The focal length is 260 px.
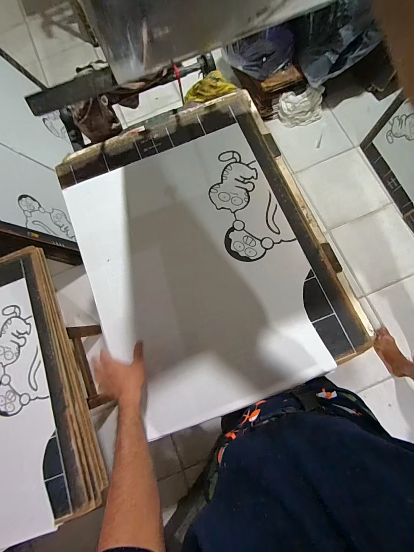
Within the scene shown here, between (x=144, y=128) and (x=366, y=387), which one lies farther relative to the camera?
(x=366, y=387)

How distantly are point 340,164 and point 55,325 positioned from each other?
5.430 ft

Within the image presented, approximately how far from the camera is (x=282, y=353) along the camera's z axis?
2.021 feet

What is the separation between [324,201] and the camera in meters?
1.506

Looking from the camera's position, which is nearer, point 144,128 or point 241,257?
point 241,257

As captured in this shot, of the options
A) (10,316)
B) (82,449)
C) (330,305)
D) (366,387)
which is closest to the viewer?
(330,305)

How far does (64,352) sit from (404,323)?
156.5cm

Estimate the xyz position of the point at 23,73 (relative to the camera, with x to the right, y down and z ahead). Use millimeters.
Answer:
(-1094, -1212, 1537)

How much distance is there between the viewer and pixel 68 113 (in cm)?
77.9

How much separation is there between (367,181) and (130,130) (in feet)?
4.494

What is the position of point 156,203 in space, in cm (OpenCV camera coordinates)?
(-14.0, -20.3, 72.0)

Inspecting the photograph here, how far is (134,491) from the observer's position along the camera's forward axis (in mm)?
380

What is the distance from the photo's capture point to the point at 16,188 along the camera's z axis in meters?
1.101

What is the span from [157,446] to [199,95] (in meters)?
1.481

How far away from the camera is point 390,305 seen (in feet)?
4.452

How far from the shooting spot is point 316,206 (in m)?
1.509

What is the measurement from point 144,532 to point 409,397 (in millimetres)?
1437

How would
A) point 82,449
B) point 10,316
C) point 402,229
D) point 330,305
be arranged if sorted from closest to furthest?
point 330,305 < point 82,449 < point 10,316 < point 402,229

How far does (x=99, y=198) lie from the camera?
2.388ft

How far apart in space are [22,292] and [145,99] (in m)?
1.571

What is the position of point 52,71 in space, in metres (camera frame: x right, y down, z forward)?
(-1.105, -1.465, 1.840)

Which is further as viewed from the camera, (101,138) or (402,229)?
(402,229)

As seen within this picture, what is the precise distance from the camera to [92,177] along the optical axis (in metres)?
0.744
